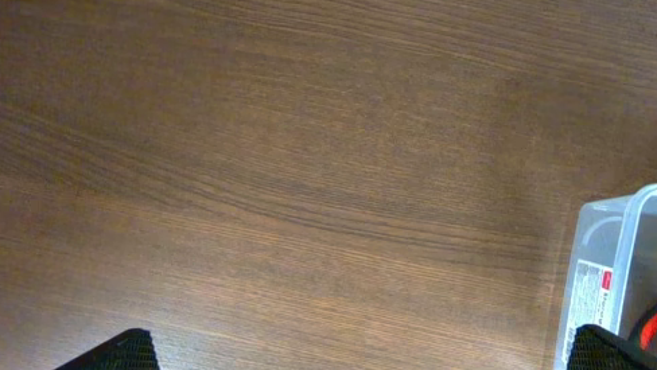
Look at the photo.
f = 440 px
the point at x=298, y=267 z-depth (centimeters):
37.6
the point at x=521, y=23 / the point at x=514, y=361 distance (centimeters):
28.7
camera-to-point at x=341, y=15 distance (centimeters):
38.3
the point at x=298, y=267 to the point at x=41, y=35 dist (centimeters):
31.1
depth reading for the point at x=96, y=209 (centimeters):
40.0
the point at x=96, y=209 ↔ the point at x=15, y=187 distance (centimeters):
7.7
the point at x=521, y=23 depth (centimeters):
36.4
